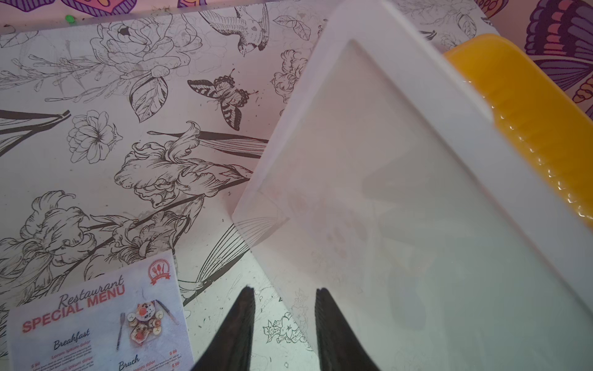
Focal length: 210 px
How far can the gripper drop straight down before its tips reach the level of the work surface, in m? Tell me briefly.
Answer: The tips are 0.146 m up.
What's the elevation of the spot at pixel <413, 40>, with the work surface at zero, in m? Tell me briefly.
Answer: Its height is 0.214 m.
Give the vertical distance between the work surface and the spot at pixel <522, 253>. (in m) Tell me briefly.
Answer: Its height is 0.197 m.
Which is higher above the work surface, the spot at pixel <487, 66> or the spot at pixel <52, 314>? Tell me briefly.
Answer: The spot at pixel <487, 66> is higher.
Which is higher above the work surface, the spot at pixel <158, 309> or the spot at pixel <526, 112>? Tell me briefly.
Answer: It's the spot at pixel <526, 112>.
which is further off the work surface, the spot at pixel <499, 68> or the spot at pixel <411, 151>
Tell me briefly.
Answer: The spot at pixel <411, 151> is higher.
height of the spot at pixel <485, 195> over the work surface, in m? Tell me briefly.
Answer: It's 0.201 m up.
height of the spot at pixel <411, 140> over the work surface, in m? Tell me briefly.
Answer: Its height is 0.197 m.
